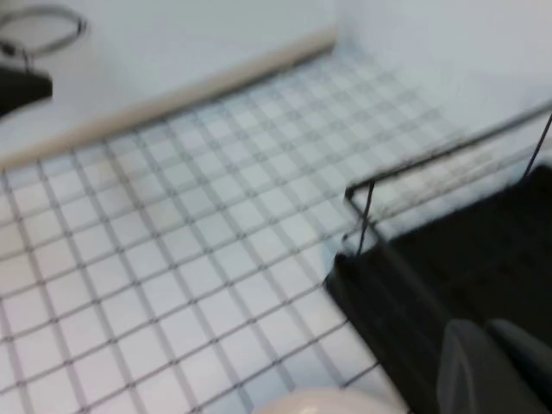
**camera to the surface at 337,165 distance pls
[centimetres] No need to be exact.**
64 centimetres

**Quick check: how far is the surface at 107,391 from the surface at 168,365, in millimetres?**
53 millimetres

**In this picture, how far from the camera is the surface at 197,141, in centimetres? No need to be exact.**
66 centimetres

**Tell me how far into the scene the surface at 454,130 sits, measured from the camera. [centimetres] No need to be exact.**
68 centimetres

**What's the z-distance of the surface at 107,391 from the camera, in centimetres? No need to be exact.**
44 centimetres

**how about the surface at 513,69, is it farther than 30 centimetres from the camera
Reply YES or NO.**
YES

